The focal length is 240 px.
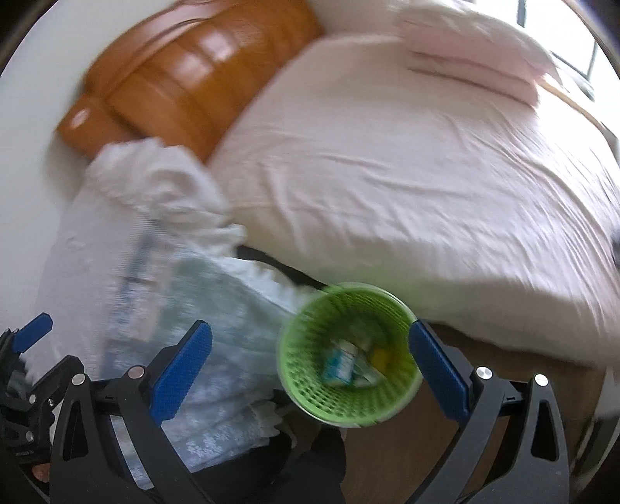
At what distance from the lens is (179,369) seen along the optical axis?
78mm

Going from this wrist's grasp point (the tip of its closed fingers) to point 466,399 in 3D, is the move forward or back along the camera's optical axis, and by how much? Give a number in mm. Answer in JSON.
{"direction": "back", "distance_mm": 72}

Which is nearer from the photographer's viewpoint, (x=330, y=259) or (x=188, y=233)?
(x=188, y=233)

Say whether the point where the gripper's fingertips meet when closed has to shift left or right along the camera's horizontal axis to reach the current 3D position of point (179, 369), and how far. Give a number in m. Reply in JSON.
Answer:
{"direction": "left", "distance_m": 0.053}

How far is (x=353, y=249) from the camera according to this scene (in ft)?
1.64

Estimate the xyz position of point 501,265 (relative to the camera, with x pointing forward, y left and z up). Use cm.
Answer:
(37.9, -40.2, -2.1)

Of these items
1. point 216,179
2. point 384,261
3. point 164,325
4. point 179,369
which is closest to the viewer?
point 179,369

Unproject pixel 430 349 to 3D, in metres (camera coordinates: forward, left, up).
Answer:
(0.086, -0.051, -0.040)

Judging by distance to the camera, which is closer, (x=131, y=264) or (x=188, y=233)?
(x=131, y=264)

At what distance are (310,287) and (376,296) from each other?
0.684 ft

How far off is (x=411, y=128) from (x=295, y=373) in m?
0.71

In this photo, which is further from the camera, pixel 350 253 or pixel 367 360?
pixel 367 360

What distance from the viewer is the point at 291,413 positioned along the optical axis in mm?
824

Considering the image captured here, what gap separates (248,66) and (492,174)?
0.94m

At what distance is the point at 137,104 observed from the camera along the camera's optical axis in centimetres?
44.7

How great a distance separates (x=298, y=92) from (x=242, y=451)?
4.029ft

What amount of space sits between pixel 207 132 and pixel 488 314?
3.197 feet

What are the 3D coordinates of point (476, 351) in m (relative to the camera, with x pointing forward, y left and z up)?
(0.727, -0.669, -0.381)

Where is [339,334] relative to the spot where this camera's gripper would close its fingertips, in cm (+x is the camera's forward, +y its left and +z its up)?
(50.1, -8.3, -18.0)

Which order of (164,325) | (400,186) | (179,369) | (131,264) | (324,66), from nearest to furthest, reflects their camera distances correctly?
1. (179,369)
2. (131,264)
3. (164,325)
4. (400,186)
5. (324,66)

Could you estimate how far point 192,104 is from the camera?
59.2 centimetres

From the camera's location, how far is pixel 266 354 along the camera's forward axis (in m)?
0.50

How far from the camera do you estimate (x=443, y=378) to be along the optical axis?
2.88 inches

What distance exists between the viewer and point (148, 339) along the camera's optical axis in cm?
26.2

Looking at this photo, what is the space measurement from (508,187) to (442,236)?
0.28 m

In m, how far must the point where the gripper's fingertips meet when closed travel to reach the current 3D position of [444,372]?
0.08

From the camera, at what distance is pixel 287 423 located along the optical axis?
0.80 meters
